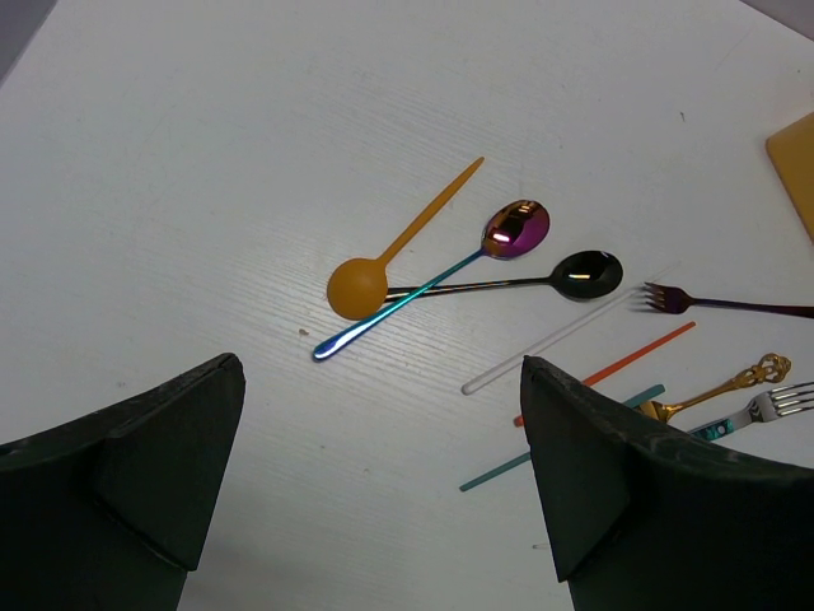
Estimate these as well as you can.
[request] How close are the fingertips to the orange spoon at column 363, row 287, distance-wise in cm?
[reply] around 21 centimetres
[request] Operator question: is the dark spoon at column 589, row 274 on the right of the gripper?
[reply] yes
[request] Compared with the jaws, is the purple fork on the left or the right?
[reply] right
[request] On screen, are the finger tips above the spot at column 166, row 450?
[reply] yes
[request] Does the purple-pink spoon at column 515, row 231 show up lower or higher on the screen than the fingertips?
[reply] higher
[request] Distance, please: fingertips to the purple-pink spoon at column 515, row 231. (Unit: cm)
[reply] around 26 centimetres
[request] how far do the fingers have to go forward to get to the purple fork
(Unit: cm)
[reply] around 19 centimetres
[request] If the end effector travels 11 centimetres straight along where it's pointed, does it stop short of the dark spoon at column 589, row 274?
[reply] yes
